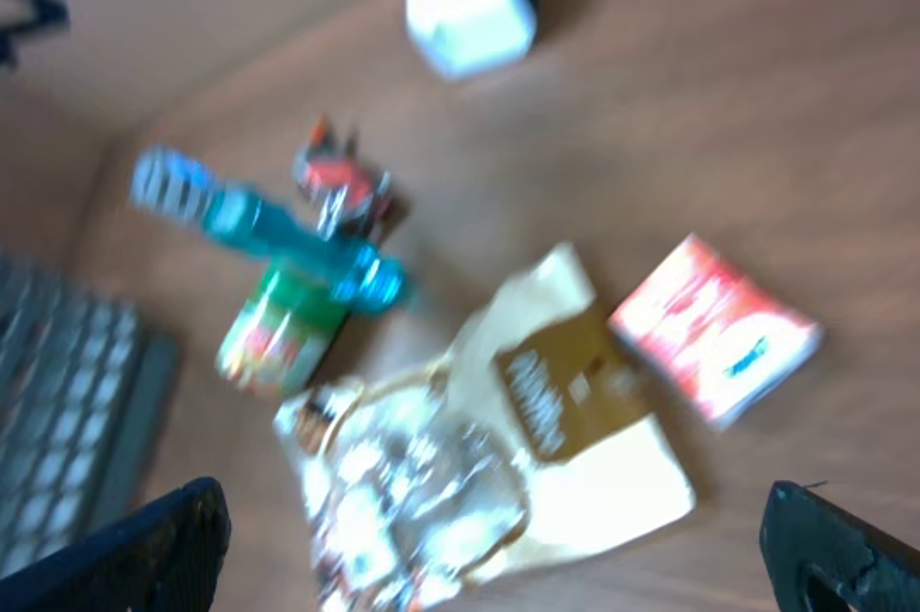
**How much approach distance remains between the fingertips and the green-lidded jar, in centimetres?**
26.8 cm

**So is the green-lidded jar left of the fingers, or right of them?**
left

